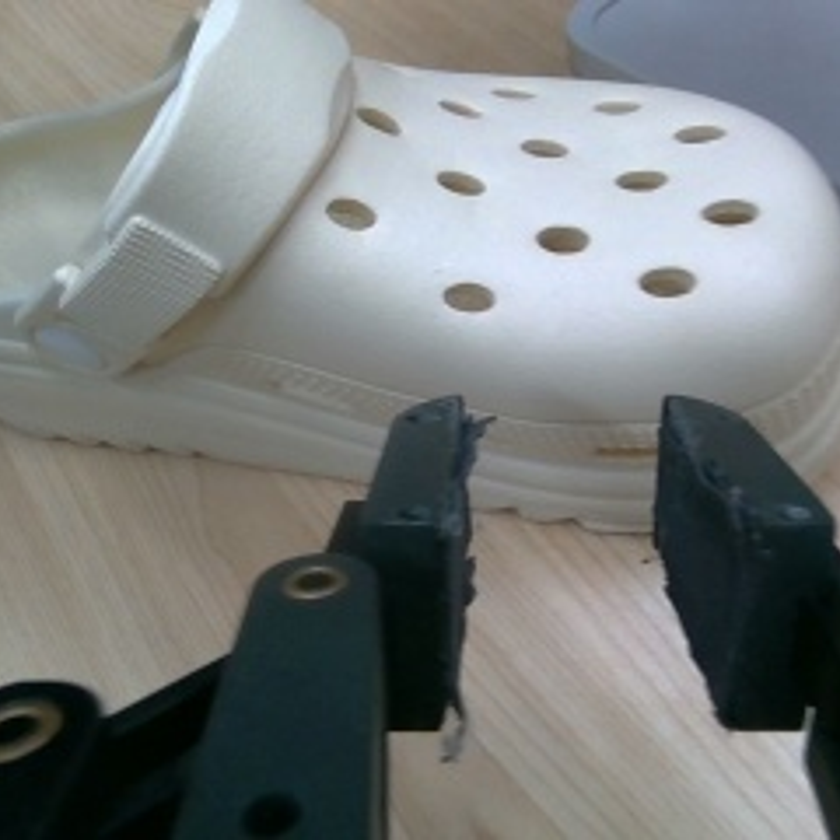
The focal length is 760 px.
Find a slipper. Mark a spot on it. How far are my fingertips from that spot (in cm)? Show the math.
Where the fingertips would meet: at (562, 463), depth ≈ 11.2 cm
Slipper: at (320, 236), depth ≈ 14.5 cm
Ahead = object depth - fingertip depth = 14.5 - 11.2 = 3.3 cm
Right of the fingertips ≈ -4.4 cm
Down from the fingertips ≈ -4.1 cm
Straight-line distance = √(ahead² + right² + down²) = √(3.3² + (-4.4)² + (-4.1)²) = 6.9 cm
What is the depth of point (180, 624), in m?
0.189
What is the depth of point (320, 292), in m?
0.147
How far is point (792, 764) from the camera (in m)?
0.152
